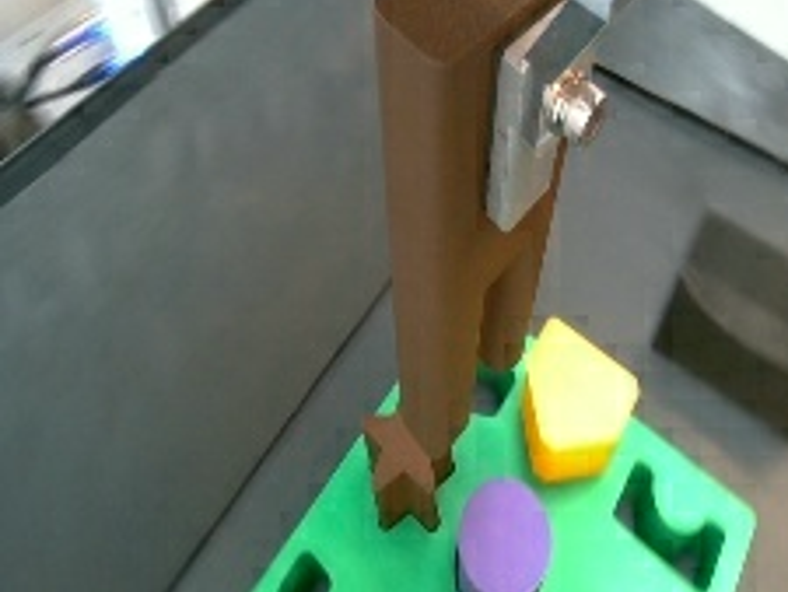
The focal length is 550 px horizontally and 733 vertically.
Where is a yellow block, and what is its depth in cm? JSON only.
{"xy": [576, 408], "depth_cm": 32.5}
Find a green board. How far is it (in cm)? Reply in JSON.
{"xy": [649, 555], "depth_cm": 33.4}
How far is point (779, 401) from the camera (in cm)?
40.4
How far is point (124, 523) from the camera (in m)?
0.359
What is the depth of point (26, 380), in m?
0.330
